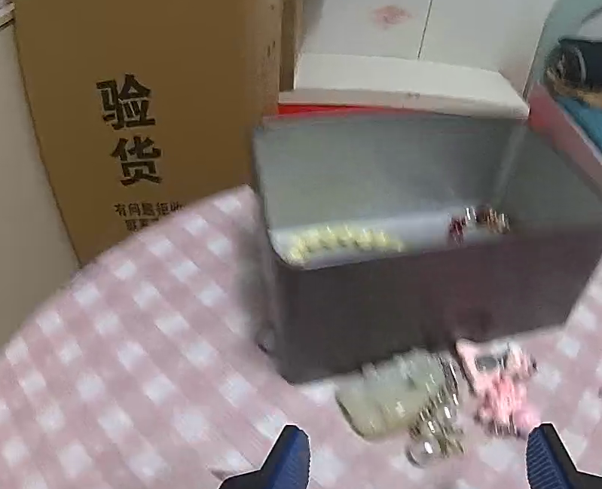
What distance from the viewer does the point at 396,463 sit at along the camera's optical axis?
0.158 m

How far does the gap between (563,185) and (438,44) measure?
1357 millimetres

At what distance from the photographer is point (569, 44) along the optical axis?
1.143 meters

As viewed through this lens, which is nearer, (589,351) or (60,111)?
(589,351)

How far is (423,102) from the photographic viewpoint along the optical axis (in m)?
1.187

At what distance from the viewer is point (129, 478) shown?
15.7cm

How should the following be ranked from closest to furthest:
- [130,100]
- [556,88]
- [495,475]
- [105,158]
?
[495,475] < [130,100] < [105,158] < [556,88]

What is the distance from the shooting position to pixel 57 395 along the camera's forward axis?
0.185 m

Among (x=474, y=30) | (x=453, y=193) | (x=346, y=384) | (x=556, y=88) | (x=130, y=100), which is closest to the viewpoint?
(x=346, y=384)

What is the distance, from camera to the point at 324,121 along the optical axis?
0.216 metres

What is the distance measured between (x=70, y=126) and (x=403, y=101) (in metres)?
0.821

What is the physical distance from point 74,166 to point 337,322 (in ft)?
2.848

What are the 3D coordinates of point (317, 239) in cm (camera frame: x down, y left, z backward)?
(-0.2, -0.9, -24.4)

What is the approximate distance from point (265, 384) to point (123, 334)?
0.076 meters

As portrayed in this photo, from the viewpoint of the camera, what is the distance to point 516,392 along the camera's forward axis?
174 millimetres

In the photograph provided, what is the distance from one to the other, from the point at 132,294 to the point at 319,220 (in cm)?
10.7

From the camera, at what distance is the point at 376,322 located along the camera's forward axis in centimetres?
16.8

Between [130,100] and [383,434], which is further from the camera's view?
[130,100]

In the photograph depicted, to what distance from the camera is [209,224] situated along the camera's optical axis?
26.6cm

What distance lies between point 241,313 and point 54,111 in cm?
78.1

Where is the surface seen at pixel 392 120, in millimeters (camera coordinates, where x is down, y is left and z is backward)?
(-62, -42, -221)

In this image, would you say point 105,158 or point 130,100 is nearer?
point 130,100

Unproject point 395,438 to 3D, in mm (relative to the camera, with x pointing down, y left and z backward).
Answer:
(75, -34, -166)
